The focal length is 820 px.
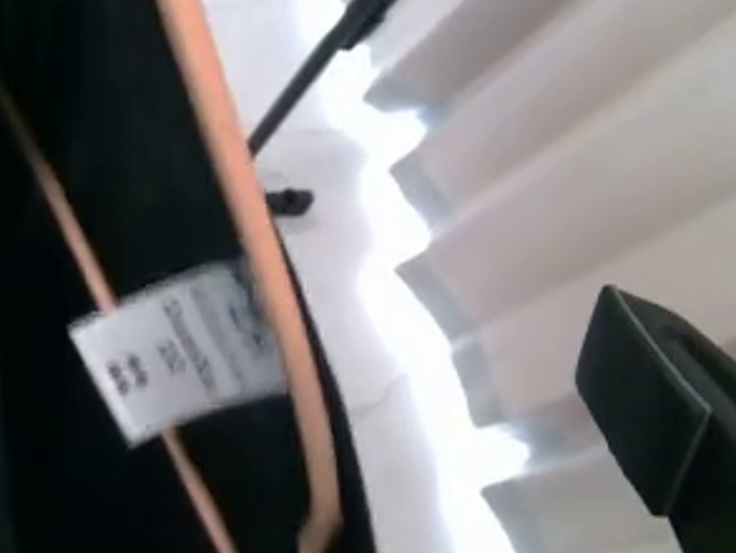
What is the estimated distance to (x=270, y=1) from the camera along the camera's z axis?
4.795ft

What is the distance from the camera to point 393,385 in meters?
1.30

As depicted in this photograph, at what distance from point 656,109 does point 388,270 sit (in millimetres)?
462

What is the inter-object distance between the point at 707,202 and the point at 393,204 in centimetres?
51.4

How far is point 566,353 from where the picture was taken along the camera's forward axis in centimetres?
122.0

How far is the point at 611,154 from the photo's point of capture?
1.17 m

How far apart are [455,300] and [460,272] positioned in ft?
0.15

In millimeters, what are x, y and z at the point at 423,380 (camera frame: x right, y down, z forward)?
(83, 168, 1327)

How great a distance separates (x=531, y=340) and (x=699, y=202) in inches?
12.66

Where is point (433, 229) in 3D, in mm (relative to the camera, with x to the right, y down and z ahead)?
(104, -77, 1439)

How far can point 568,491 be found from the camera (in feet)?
4.13

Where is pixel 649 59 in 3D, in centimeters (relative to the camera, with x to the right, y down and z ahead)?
(34.9, -27.4, 113.2)

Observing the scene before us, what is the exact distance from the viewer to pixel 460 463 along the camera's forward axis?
1302 millimetres

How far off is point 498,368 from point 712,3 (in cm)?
57.7

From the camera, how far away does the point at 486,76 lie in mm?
1401

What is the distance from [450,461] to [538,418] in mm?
147

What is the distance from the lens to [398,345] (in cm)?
133.1

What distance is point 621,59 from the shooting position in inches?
45.90
